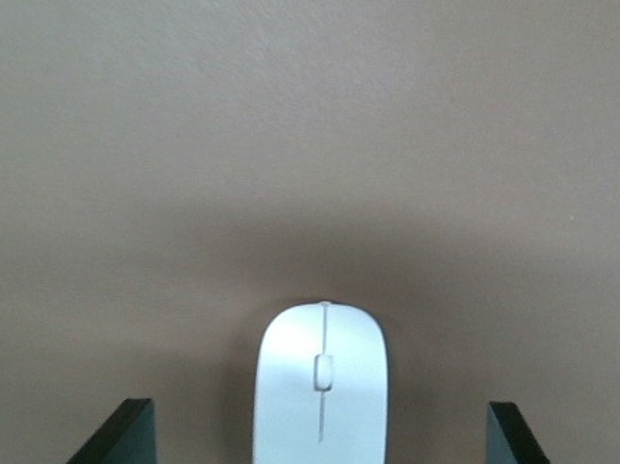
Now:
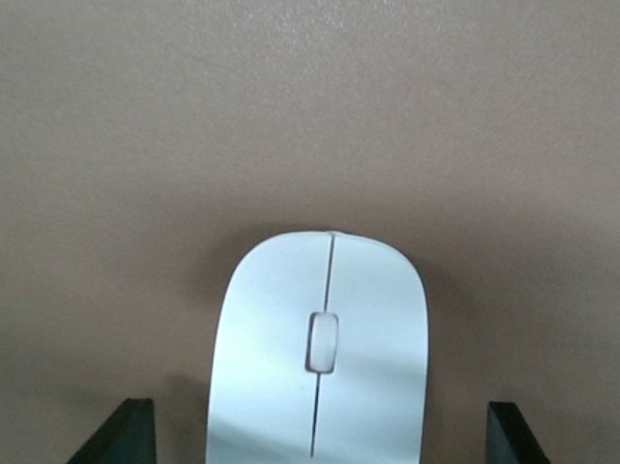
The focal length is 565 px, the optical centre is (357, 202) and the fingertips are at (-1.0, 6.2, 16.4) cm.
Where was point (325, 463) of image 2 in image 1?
[329, 447]
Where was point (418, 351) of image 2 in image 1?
[381, 374]
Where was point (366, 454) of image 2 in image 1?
[354, 438]
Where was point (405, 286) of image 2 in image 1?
[372, 335]
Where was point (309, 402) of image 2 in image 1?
[317, 408]
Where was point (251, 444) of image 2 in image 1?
[281, 438]
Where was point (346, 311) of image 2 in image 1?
[337, 352]
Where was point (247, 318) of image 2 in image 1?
[275, 361]
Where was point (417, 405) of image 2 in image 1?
[383, 406]
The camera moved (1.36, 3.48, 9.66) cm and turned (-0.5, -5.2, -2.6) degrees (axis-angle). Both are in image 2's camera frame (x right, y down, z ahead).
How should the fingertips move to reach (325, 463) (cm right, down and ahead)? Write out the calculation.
Same point in image 1: (329, 447)
Lens distortion: small
Corrected for the turn = (329, 447) rotated by (0.5, 5.2, 2.6) degrees = (369, 441)
Parallax in x = 369 - 325 = 44 px
Pixels from centre = 369 - 357 = 12 px
Depth = (focal length × move right - pixels from centre × move ahead) / parallax = (565 × 1.36 - 12 × 9.66) / 44 = (768.4 - 115.92) / 44 = 652.48 / 44 = 14.8 cm
Right of the camera = (x - centre x) × depth / focal length = (325 - 357) × 14.8 / 565 = -0.8 cm
Down from the camera = (y - centre y) × depth / focal length = (463 - 202) × 14.8 / 565 = 6.8 cm
Offset = (right, down, depth) - fingertips = (-0.8, 6.8, 14.8) - (-1.0, 6.2, 16.4) = (0.2, 0.6, -1.6) cm
Would the fingertips close on that exact spot? yes
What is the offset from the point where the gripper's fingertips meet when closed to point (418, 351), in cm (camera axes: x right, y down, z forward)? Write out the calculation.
Same point in image 1: (381, 374)
Lens distortion: small, but there's too little parallax to triangulate reliably
Depth ≈ 15.2 cm
Right of the camera = (x - centre x) × depth / focal length = (418 - 357) × 15.2 / 565 = 1.6 cm
Down from the camera = (y - centre y) × depth / focal length = (351 - 202) × 15.2 / 565 = 4.0 cm
Offset = (right, down, depth) - fingertips = (1.6, 4.0, 15.2) - (-1.0, 6.2, 16.4) = (2.6, -2.2, -1.2) cm
Would the fingertips close on that exact spot? no
